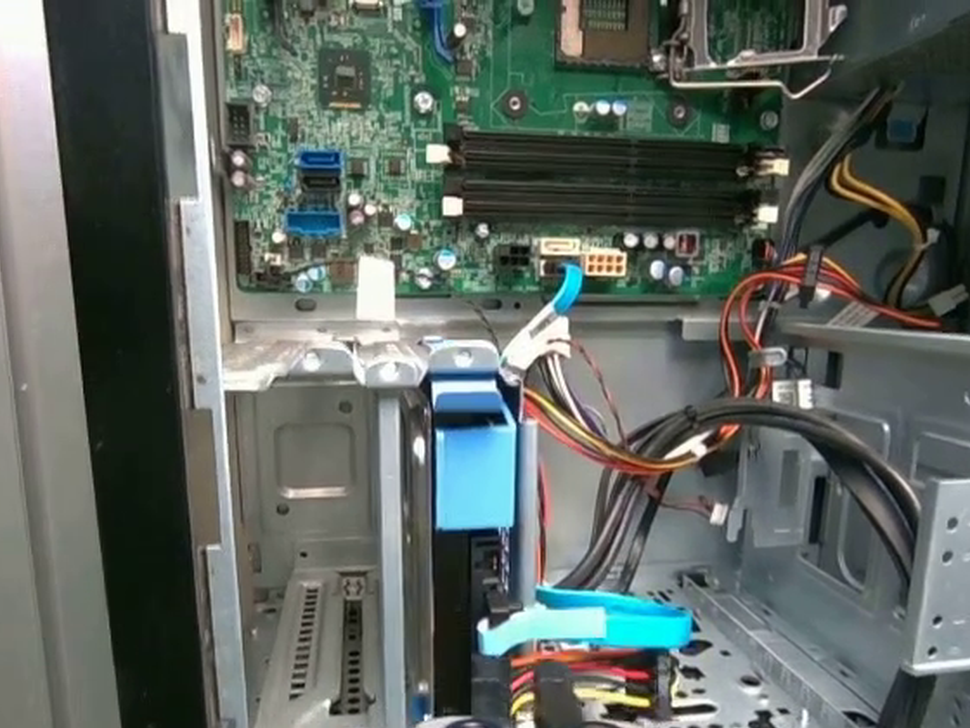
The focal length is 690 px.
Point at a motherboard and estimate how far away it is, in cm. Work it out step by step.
Location: (477, 143)
Opposite edges: (226, 149), (775, 149)
Size in the image = 775 - 226 = 549 px
True size ~ 24.0 cm
Distance from the camera = focal length * true size / size in the image = 690 * 24.0 / 549 = 30.2 cm
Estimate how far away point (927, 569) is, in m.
0.198
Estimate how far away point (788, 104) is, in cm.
32.4
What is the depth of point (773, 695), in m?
0.265
